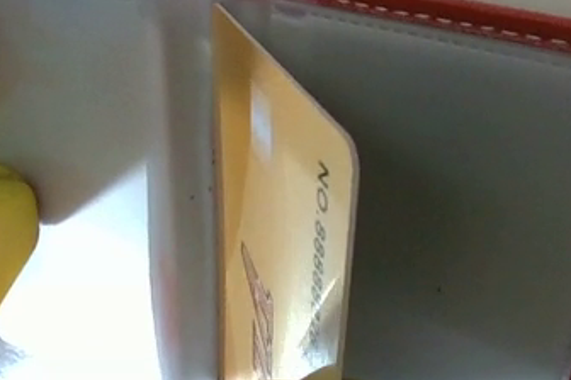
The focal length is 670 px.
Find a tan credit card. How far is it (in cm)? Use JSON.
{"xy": [286, 160], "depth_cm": 9.1}
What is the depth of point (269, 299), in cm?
10.4
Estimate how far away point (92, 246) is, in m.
0.143
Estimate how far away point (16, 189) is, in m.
0.132
